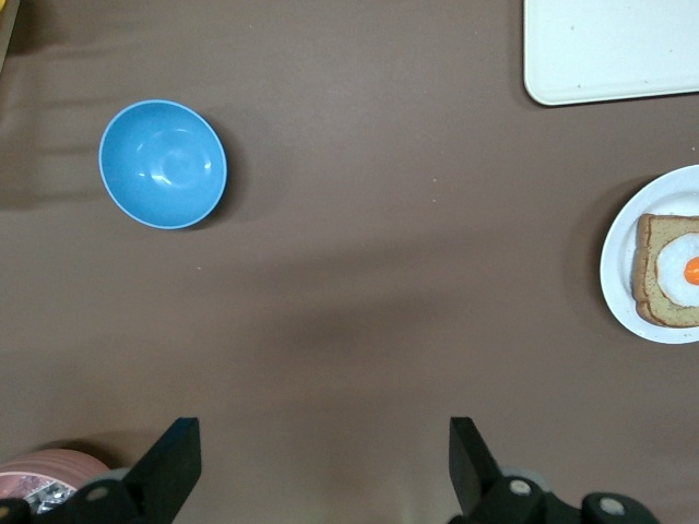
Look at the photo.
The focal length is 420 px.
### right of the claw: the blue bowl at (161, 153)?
no

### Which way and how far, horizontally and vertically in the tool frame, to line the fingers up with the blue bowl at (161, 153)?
It's 0.211 metres to the left and 0.164 metres up.

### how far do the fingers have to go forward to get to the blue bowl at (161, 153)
That'd be 0.336 metres.

